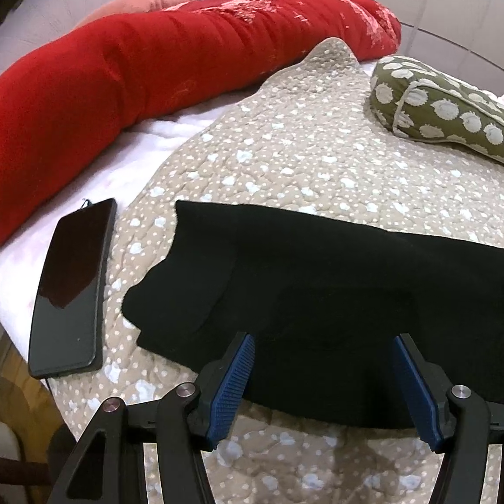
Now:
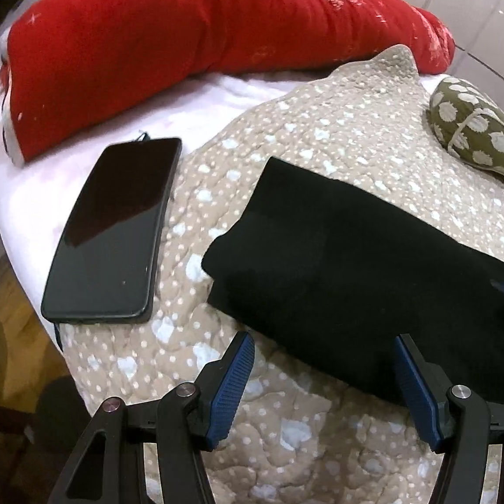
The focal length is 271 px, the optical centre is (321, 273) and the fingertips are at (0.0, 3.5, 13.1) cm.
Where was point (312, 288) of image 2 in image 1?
[210, 320]
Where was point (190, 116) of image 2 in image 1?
[126, 171]
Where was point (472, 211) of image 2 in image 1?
[422, 190]
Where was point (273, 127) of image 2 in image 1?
[195, 163]
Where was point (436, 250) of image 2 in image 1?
[360, 252]
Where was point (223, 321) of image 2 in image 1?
[156, 359]
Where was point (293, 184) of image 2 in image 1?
[194, 220]
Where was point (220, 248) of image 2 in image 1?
[137, 297]
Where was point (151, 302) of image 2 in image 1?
[101, 351]
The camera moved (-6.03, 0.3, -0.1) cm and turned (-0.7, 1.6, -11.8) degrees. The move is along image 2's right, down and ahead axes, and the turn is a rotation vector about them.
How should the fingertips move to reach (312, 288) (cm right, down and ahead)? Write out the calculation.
Match in image 1: (210, 320)
Lens distortion: small
With the camera's turn undone = (210, 320) rotated by (0.7, -1.6, 11.8) degrees = (194, 292)
Parallax in x = 194 - 312 = -118 px
Pixels from centre = 194 - 321 = -127 px
Depth = (focal length * move right - pixels from centre * move ahead) / parallax = (271 * (-6.03) - (-127) * (-0.1)) / (-118) = (-1634.13 - 12.7) / (-118) = -1646.83 / (-118) = 14.0 cm
Right of the camera = (x - centre x) * depth / focal length = (312 - 321) * 14.0 / 271 = -0.5 cm
Down from the camera = (y - centre y) * depth / focal length = (288 - 273) * 14.0 / 271 = 0.8 cm
Offset = (right, down, depth) - fingertips = (-0.5, 0.8, 14.0) - (0.0, 3.5, 13.1) = (-0.5, -2.7, 0.9) cm
Between the fingers? no
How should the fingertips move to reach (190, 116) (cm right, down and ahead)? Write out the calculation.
Match in image 1: (126, 171)
Lens distortion: too large to triangulate
Depth by eye ~ 22.0 cm
Right of the camera ~ -13.5 cm
Down from the camera ~ -16.2 cm
Offset = (right, down, depth) - fingertips = (-13.5, -16.2, 22.0) - (0.0, 3.5, 13.1) = (-13.5, -19.7, 8.9) cm
Between the fingers? no
